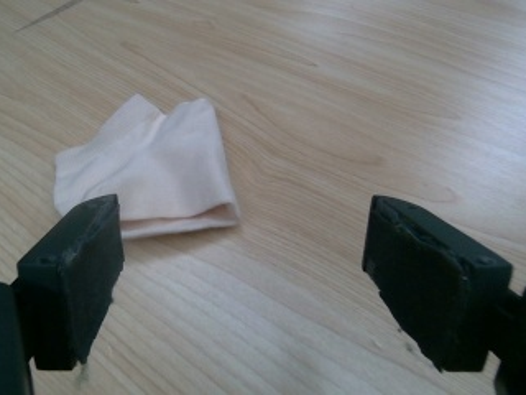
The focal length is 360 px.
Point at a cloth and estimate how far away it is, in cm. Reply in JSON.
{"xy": [150, 160], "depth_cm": 20.5}
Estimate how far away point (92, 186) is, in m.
0.199
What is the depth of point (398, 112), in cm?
22.7
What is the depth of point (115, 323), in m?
0.160
